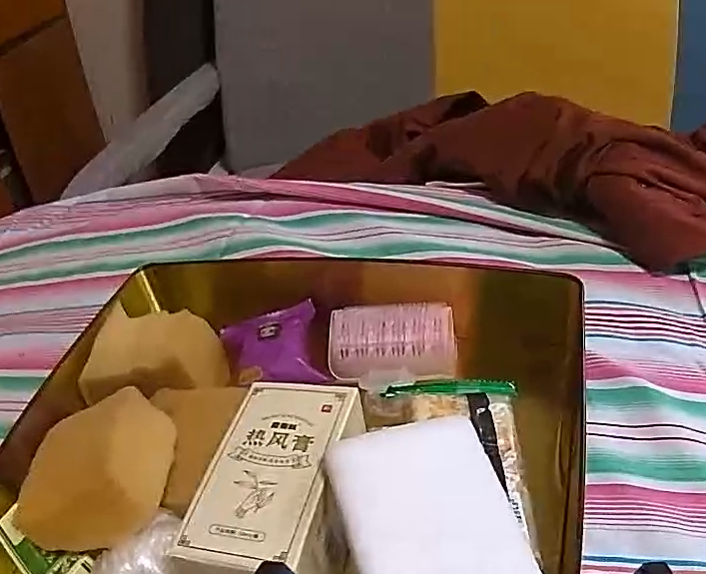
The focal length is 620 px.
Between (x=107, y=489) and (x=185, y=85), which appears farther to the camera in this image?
(x=185, y=85)

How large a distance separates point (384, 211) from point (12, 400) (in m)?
0.319

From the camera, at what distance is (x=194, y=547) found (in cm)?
20.5

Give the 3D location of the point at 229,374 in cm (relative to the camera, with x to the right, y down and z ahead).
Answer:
(-7.0, 4.7, 33.5)

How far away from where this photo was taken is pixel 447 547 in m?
0.184

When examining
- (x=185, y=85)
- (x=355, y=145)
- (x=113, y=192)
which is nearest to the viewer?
(x=113, y=192)

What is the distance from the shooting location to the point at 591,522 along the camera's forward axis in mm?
238

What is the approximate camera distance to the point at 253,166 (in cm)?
108.9

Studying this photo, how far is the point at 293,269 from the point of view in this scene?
35.9 centimetres

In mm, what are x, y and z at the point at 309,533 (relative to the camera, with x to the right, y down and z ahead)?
(-18, 87, 206)

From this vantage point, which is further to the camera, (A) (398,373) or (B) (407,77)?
(B) (407,77)

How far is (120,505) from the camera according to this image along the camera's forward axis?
8.57 inches

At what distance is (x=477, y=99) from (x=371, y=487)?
50.8 cm

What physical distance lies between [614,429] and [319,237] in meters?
0.272

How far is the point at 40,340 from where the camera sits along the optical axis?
0.446 m

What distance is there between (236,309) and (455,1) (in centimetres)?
71.4

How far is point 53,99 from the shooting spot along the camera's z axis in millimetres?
1252
